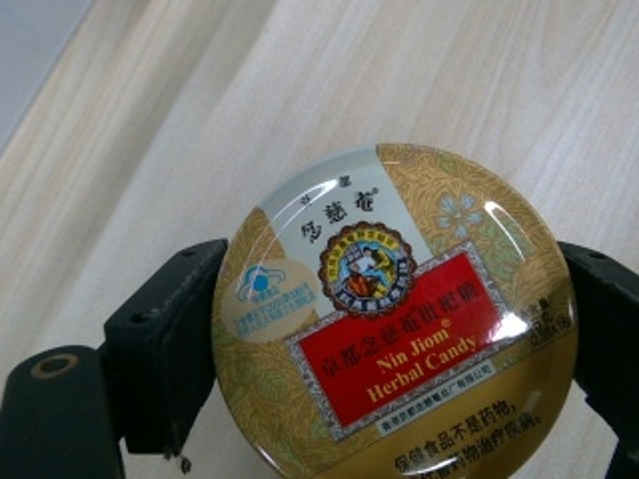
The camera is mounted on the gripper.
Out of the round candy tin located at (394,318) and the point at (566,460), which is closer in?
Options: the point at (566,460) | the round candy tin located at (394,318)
the round candy tin located at (394,318)
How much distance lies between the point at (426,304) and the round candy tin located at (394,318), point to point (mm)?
6 mm
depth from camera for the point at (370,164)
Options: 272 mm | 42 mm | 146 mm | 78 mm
78 mm
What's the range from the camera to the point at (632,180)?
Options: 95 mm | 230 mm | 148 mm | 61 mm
148 mm
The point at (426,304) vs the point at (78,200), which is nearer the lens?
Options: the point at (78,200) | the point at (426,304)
the point at (426,304)
